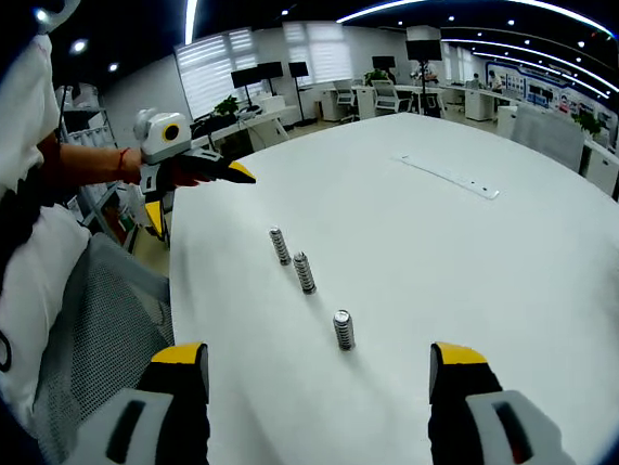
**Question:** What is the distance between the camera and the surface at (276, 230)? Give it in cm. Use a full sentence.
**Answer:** The estimated depth of the surface at (276, 230) from the camera is 28.6 cm.

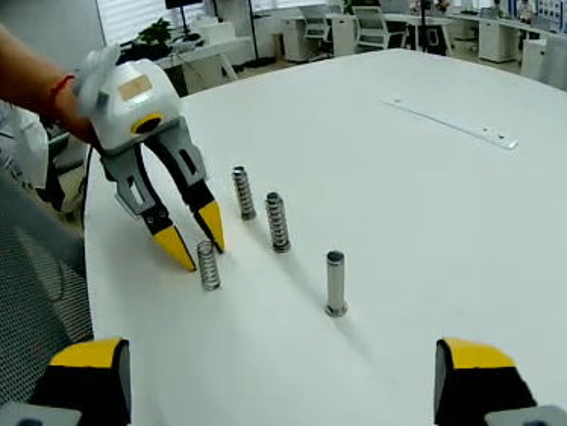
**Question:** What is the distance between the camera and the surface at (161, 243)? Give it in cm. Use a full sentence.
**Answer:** The estimated depth of the surface at (161, 243) from the camera is 27.2 cm.

